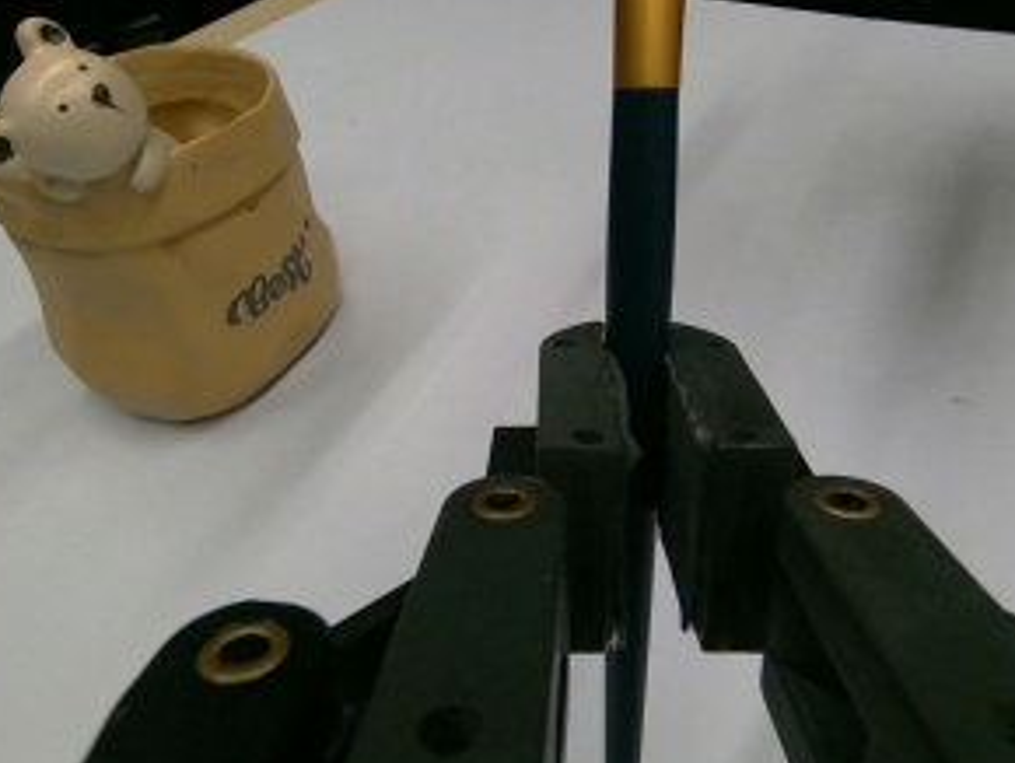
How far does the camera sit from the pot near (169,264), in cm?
18.6 cm
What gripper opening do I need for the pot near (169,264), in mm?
74 mm
